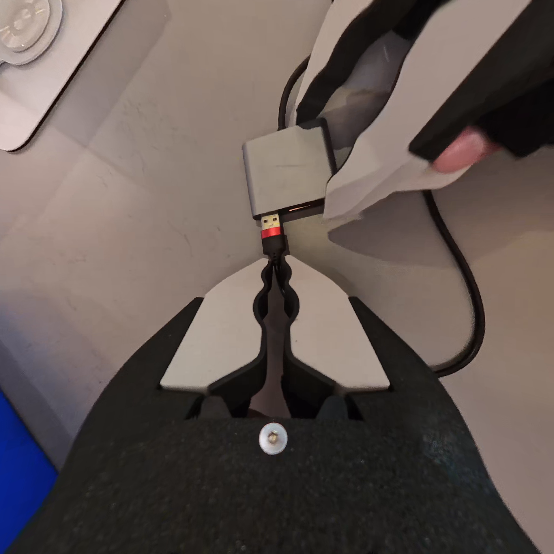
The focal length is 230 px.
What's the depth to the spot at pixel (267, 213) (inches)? 5.8 inches
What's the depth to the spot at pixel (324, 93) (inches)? 5.1 inches
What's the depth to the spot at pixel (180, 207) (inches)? 7.0 inches
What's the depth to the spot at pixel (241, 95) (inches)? 6.9 inches
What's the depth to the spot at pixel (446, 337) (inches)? 5.0 inches
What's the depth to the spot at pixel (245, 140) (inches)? 6.7 inches
